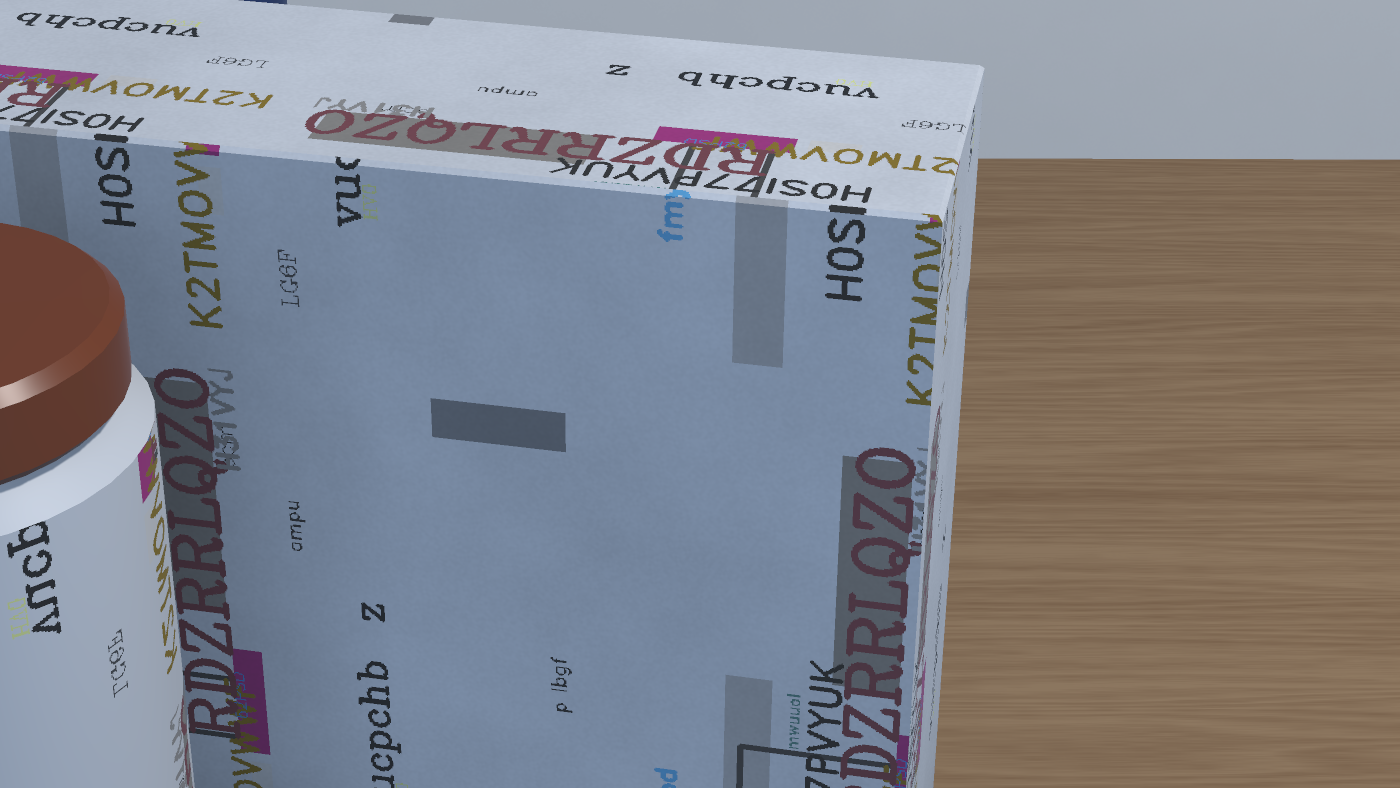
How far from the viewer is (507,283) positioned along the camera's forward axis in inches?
16.33

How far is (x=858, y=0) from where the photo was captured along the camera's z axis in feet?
2.98

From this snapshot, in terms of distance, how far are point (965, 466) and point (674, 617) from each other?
0.20 meters

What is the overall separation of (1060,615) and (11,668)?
26.8 cm

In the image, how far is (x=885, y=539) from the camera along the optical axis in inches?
16.71

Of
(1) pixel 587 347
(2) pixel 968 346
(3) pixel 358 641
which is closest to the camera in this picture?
(1) pixel 587 347

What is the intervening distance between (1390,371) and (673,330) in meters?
0.32

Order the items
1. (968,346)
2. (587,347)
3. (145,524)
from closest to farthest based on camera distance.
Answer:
(145,524) < (587,347) < (968,346)

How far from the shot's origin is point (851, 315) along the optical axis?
15.97 inches

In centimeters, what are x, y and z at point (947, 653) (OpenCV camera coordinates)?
(5.3, 5.6, 56.5)

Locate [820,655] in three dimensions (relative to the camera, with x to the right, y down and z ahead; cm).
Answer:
(2.0, 4.3, 43.8)

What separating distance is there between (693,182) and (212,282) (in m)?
0.08

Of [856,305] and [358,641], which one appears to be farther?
[358,641]

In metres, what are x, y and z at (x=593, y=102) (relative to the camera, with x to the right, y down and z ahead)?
(-0.017, -0.048, 0.430)

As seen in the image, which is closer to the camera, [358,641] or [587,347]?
[587,347]

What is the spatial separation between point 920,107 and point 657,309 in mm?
57

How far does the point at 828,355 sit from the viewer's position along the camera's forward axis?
0.41 m

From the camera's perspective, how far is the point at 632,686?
1.473ft

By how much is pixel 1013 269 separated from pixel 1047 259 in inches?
0.47

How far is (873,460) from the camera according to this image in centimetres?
41.8

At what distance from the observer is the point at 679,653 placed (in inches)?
17.46

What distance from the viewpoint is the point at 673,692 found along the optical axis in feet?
1.47

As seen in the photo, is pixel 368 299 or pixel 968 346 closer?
pixel 368 299
